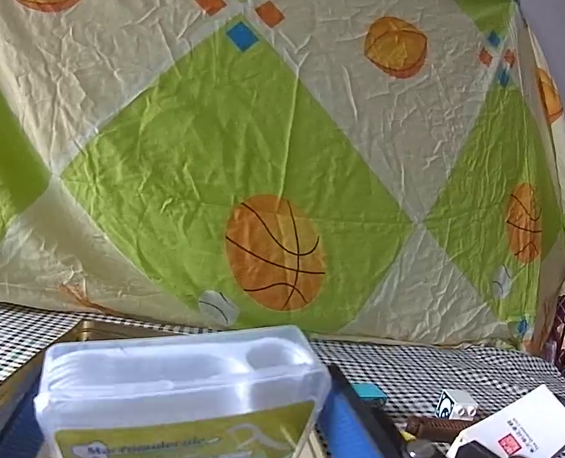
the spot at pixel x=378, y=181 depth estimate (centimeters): 59.2
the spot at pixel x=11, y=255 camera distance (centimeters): 44.3
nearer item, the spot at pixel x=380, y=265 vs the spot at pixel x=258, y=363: spot at pixel x=258, y=363
